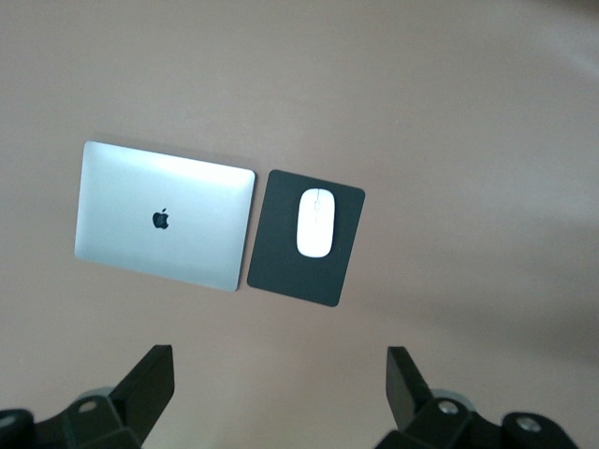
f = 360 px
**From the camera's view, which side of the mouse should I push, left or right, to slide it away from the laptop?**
Left.

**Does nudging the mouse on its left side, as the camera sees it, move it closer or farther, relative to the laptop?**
Farther.

